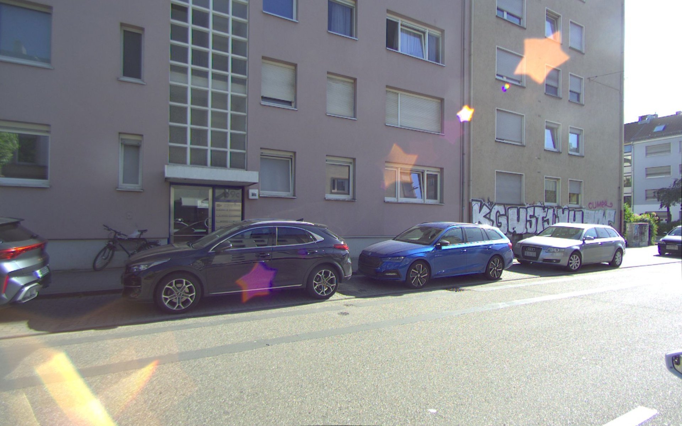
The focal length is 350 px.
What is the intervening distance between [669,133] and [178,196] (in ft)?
189

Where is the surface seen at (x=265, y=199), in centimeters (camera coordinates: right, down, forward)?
(-243, -49, 1087)

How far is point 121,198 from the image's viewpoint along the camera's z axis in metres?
9.07

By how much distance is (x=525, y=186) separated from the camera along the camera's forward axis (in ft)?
56.2

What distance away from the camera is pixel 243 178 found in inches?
374

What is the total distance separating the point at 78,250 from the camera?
869 cm

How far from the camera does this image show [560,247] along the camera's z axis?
11030 millimetres

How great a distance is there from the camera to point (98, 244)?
888 centimetres

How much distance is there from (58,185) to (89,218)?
97cm

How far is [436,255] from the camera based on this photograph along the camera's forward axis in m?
8.41

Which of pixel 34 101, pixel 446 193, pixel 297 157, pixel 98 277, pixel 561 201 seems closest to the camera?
pixel 98 277

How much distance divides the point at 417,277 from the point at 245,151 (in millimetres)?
6200

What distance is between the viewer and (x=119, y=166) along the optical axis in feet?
30.5

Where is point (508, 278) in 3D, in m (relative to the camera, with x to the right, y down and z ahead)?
(4.45, 1.63, 9.46)

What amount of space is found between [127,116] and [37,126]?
190cm

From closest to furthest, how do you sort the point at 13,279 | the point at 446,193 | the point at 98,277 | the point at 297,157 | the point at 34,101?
the point at 13,279 → the point at 98,277 → the point at 34,101 → the point at 297,157 → the point at 446,193

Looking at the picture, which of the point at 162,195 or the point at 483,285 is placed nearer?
the point at 483,285

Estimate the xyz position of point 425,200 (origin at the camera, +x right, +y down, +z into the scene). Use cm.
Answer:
(326, -57, 1391)

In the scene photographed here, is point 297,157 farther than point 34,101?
Yes

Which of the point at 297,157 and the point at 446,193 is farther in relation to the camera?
the point at 446,193

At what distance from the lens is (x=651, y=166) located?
152 ft

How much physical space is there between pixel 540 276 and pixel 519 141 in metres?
9.45

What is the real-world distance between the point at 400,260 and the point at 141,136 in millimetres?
7412
